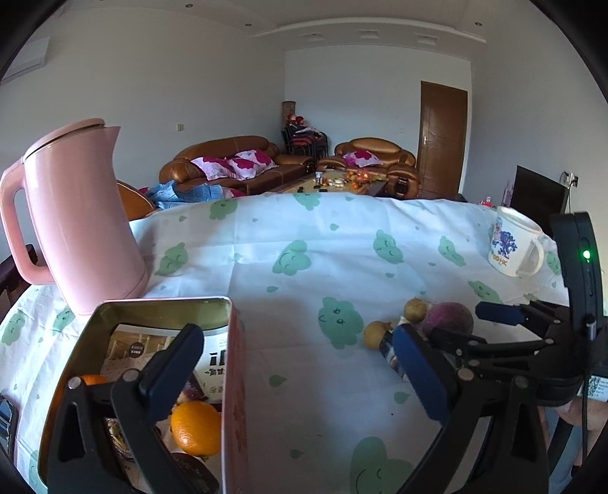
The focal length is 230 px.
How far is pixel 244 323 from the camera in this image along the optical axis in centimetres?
21.7

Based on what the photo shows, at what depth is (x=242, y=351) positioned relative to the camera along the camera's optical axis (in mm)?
177

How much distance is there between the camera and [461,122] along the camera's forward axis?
2.735 m

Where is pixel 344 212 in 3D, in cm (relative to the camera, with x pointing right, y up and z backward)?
(7.2, 7.4, -35.0)

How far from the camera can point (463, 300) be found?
0.760 feet

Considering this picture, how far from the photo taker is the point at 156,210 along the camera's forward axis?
0.997 meters

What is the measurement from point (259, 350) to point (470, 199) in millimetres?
4161

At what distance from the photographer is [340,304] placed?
0.241m

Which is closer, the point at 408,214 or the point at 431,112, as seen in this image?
the point at 408,214

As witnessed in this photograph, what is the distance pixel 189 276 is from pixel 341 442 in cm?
25.6

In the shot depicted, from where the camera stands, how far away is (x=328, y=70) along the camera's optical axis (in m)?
3.212

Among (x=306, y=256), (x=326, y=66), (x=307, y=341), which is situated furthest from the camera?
(x=326, y=66)

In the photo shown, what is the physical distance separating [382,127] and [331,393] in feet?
14.127

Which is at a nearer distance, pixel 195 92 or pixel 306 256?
pixel 306 256

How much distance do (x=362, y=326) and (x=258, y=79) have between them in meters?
4.280

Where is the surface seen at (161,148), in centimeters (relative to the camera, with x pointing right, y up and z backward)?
(-152.9, 125.2, -207.2)

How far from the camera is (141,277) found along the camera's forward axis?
260 mm
